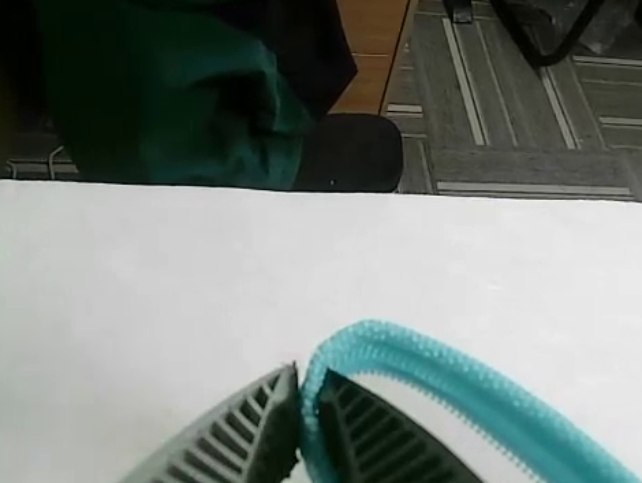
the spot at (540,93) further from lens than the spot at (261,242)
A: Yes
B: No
A
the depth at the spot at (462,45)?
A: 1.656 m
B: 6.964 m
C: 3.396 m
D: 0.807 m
A
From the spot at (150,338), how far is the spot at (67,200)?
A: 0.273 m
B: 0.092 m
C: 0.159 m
B
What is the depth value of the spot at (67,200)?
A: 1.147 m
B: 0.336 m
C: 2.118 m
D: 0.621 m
B
